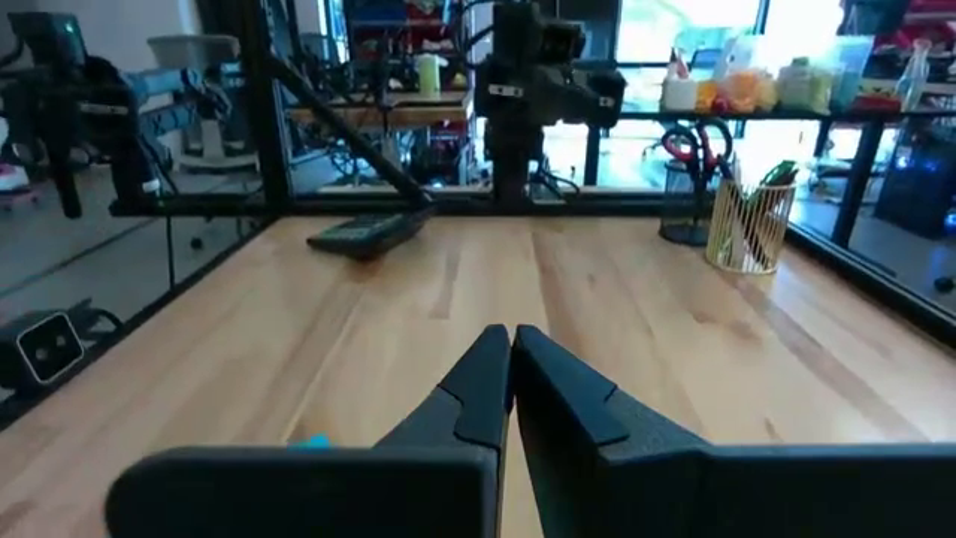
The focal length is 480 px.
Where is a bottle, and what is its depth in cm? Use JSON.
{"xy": [911, 84], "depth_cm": 216.1}
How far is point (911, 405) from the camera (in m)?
0.34
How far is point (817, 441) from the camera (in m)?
0.32
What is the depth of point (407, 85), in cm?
256.0
